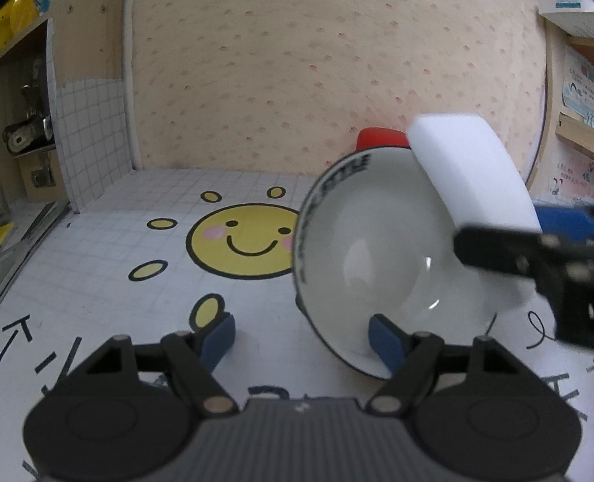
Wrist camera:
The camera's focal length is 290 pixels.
1. Which would the camera see as farther away: the surface at [373, 216] or the surface at [280, 318]?
the surface at [280, 318]
2. Identify the one closer to the camera: the surface at [236, 464] or the surface at [494, 375].
the surface at [236, 464]
3. What's the range from the camera to the surface at [395, 78]? In centimetres, please.
28.9 centimeters
4. Does the surface at [83, 152] lie beyond 10 centimeters of the camera?
yes
